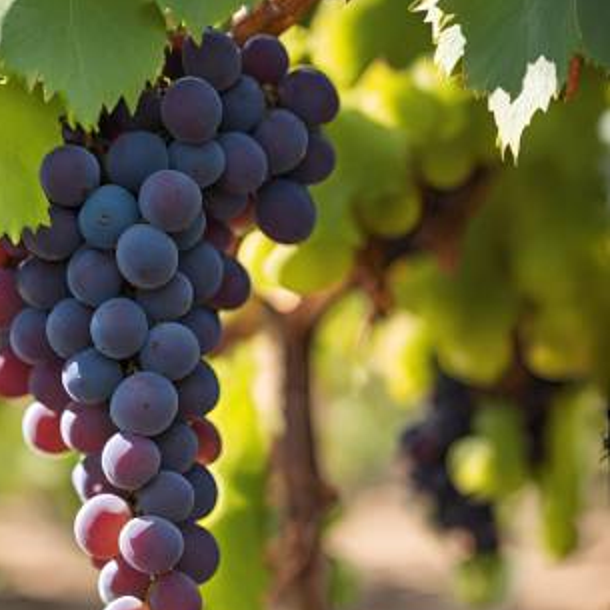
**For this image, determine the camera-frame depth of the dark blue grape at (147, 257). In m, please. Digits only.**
0.488

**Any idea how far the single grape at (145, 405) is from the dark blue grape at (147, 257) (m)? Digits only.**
0.039

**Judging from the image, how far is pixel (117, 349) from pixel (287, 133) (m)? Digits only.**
0.081

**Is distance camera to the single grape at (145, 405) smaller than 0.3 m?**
no

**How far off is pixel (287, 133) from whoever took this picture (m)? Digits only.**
0.520

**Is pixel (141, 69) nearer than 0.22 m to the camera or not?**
no

